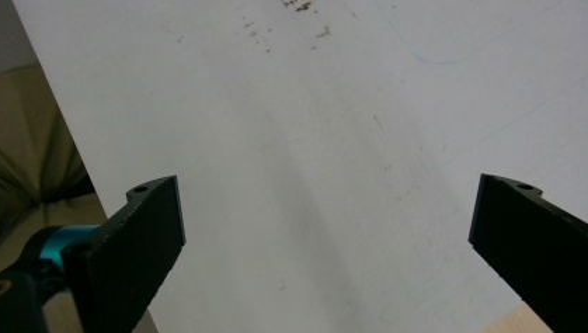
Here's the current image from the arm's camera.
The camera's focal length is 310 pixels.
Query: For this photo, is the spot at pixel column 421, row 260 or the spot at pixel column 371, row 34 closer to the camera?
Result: The spot at pixel column 421, row 260.
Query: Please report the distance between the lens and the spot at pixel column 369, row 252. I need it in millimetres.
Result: 245 millimeters.
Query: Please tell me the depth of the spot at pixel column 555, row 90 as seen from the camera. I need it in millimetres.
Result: 271 millimeters.
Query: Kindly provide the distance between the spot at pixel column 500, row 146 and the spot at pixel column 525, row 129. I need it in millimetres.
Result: 29 millimeters.
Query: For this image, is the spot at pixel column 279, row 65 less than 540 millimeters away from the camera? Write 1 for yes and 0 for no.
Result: 1
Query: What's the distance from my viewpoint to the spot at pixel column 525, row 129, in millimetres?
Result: 265 millimeters.
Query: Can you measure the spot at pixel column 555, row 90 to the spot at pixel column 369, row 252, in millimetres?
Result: 221 millimeters.
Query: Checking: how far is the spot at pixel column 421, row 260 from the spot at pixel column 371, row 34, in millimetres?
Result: 203 millimeters.
